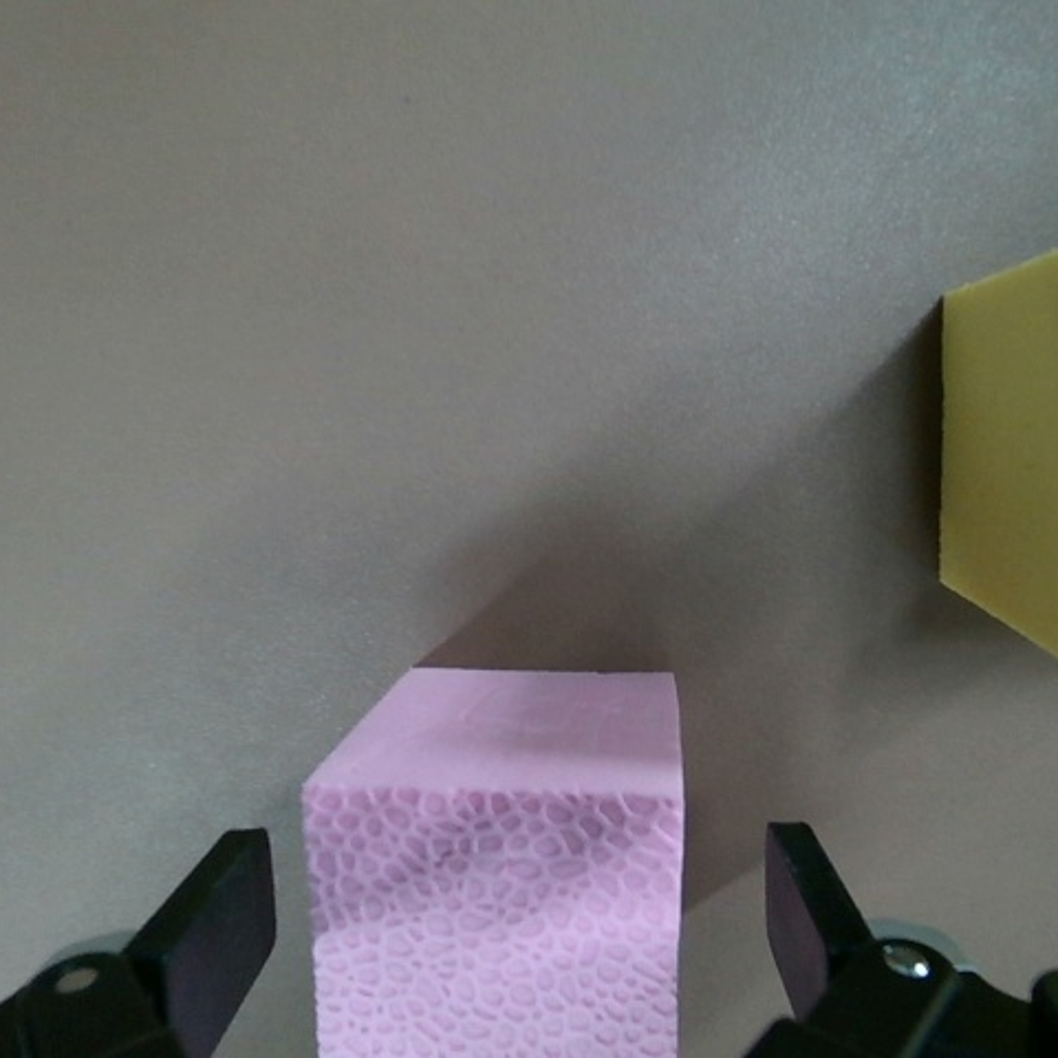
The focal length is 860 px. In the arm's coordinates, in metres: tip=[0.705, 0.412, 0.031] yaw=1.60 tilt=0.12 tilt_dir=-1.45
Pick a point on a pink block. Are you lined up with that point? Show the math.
Pink block: pixel (494, 821)
Where the gripper would land: (520, 842)
Offset right in the picture ≈ 0.004 m
Offset up in the picture ≈ 0.021 m
Picture right, in the arm's axes = (cos(yaw), sin(yaw)) = (cos(1.60), sin(1.60)) = (-0.029, 1.000)
Picture up, in the arm's axes = (-sin(yaw), cos(yaw)) = (-1.000, -0.029)
Move = offset right × picture right + offset up × picture up = 0.004 × (-0.029, 1.000) + 0.021 × (-1.000, -0.029) = (-0.021, 0.003) m
Target = tip + move = (0.705, 0.412) + (-0.021, 0.003) = (0.684, 0.415) m
Length of the move = √((-0.021)² + 0.003²) = 0.021 m
Lined up (within 0.02 m)? 0.021 ≥ 0.02, so no
